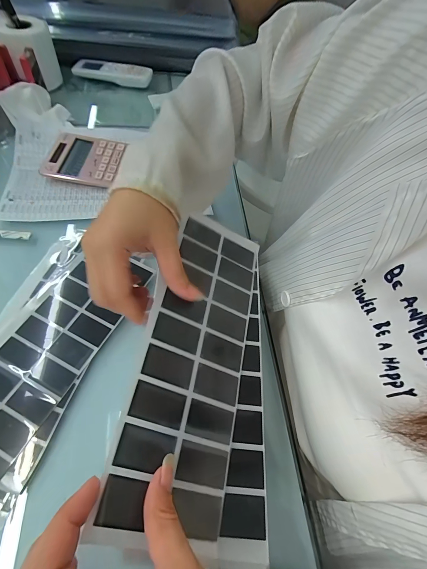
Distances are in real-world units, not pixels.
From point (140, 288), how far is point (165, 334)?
0.059 meters

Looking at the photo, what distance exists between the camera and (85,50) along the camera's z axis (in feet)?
1.921

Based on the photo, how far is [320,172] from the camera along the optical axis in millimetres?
303

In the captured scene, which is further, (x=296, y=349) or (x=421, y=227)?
(x=296, y=349)

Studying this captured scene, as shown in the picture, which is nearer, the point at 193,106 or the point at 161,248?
the point at 161,248

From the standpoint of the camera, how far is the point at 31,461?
0.715ft

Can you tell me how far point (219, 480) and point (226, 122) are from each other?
0.990 feet

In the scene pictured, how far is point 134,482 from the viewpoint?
0.521 ft

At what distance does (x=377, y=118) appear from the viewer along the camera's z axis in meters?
0.234

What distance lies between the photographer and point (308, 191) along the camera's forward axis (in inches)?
13.01

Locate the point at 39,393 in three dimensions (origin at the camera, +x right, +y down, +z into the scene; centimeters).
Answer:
(-17.0, 10.6, 24.7)

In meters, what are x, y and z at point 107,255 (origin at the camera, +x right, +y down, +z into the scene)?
(-0.078, -0.021, 0.194)

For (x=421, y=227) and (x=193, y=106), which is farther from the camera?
(x=193, y=106)

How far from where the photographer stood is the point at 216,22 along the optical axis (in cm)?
59.3

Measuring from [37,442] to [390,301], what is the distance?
0.315m

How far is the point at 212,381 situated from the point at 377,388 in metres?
0.116

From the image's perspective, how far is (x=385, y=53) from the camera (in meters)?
0.219

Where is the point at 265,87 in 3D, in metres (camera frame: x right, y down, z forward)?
(0.052, -0.203, 0.297)

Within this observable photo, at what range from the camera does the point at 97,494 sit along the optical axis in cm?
14.1

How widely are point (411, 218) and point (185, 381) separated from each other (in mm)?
191

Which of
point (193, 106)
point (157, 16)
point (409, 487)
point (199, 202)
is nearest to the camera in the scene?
point (409, 487)

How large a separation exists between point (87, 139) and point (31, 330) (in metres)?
0.345

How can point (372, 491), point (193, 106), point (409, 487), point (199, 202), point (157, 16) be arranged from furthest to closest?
point (157, 16) → point (199, 202) → point (193, 106) → point (372, 491) → point (409, 487)
